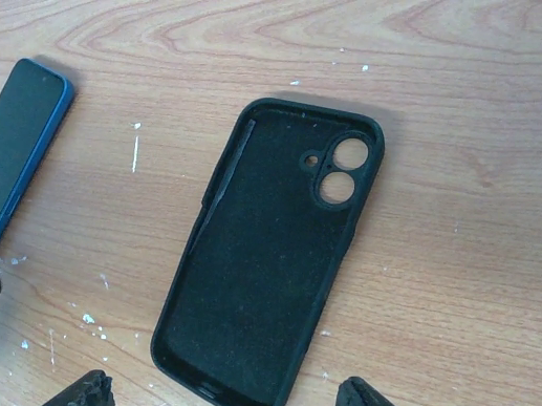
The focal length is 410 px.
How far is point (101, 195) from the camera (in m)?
0.263
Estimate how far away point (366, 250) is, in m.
0.187
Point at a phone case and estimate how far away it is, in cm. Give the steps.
Location: (268, 257)
Endpoints: (205, 399), (322, 107)
Size in pixels = √((322 - 205)² + (399 - 107)²) = 315 px
Physical size ≈ 15.2 cm
Distance from the camera = focal length · physical size / size in pixels = 410 · 15.2 / 315 = 19.8 cm
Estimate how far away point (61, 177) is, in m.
0.282
